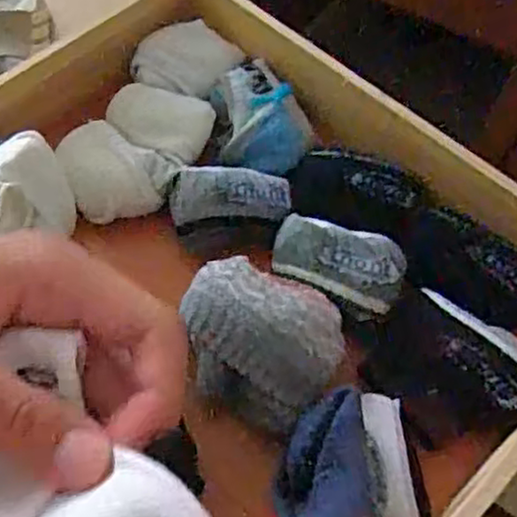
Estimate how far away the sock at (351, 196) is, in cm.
50.1
